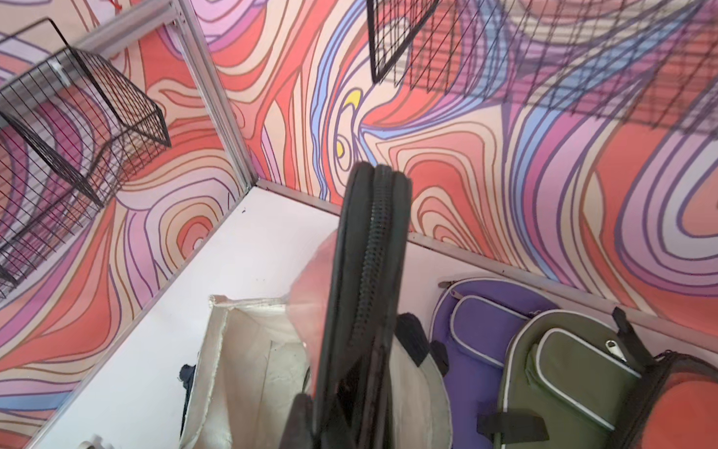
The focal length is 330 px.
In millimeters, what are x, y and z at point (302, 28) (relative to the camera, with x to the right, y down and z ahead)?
(-87, -270, 479)

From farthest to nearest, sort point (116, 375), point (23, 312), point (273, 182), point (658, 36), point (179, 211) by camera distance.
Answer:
point (273, 182), point (179, 211), point (116, 375), point (23, 312), point (658, 36)

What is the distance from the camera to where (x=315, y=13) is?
456 millimetres

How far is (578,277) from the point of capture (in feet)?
1.840

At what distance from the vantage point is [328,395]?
7.8cm

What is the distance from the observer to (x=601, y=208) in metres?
0.471

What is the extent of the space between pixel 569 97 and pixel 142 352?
0.709 metres

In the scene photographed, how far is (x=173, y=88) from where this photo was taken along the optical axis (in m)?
0.565

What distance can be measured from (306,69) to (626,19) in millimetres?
384

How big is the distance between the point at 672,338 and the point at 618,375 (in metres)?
0.126

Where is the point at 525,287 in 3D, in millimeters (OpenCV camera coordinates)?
(247, 89, 541)

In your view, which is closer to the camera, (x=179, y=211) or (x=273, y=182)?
(x=179, y=211)

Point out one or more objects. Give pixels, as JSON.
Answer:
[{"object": "open bag", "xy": [246, 389]}]

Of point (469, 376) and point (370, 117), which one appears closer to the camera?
point (469, 376)

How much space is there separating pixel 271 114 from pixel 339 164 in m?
0.163

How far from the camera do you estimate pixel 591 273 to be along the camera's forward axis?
21.46 inches

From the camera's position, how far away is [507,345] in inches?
18.75

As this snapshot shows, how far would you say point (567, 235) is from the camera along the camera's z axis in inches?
20.44
